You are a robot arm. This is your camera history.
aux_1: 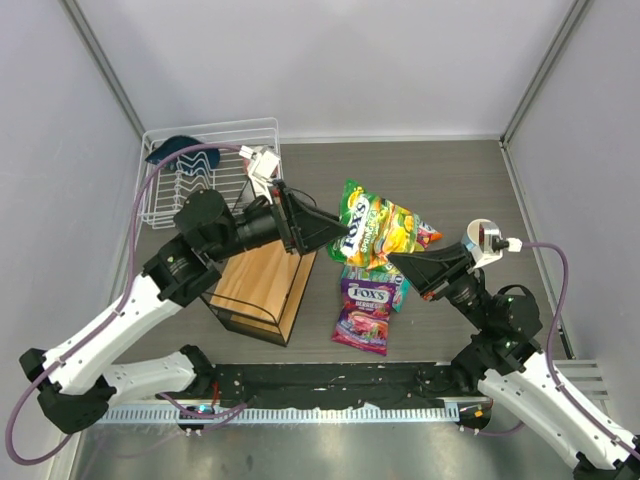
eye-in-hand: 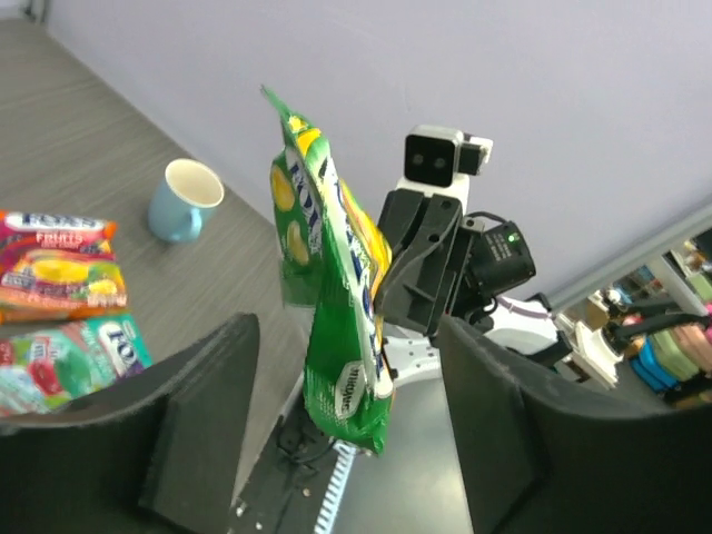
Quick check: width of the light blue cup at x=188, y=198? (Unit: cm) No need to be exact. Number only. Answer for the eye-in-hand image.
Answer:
8
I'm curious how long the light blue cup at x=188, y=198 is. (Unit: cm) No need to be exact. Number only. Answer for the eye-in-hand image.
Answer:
12
